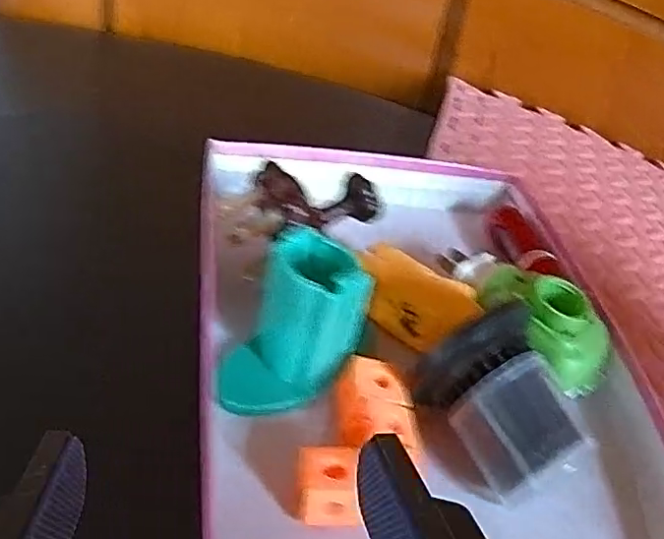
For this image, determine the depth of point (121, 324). 28.3 centimeters
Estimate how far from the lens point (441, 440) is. 23.1 centimeters
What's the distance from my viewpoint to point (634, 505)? 22.6 centimeters
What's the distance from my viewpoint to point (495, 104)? 53.7 centimeters
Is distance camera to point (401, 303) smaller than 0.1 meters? no
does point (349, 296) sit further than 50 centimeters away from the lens no
